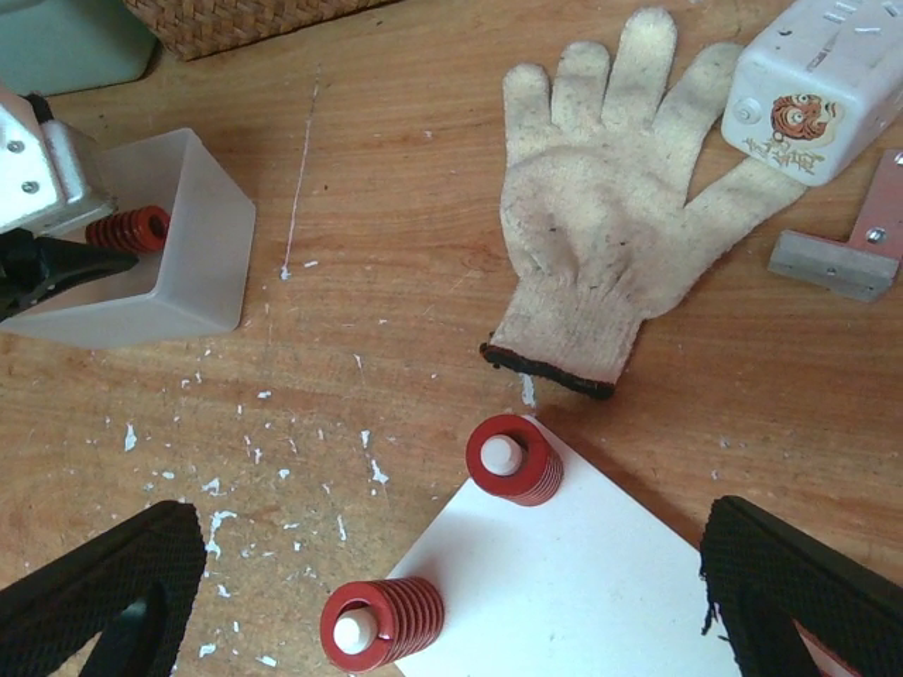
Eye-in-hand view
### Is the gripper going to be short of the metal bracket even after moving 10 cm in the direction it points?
Yep.

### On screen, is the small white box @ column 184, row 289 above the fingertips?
Yep.

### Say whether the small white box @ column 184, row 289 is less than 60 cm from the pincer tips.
Yep.

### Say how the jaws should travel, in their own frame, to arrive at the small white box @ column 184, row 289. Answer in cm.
Left by 14.6 cm; down by 3.8 cm; forward by 20.1 cm.

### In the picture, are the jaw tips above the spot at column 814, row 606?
Yep.

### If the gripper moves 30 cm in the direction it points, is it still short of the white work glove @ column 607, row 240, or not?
Nope.

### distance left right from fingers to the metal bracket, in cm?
Right by 16.6 cm.

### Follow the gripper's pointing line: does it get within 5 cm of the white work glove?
Nope.

